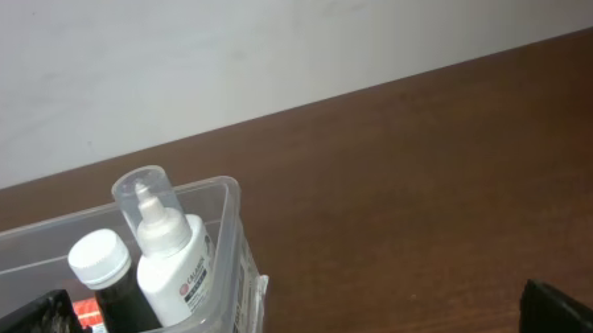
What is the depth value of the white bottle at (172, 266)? 9.3 in
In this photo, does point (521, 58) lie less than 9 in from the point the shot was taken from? no
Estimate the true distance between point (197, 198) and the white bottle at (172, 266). 3.2 in
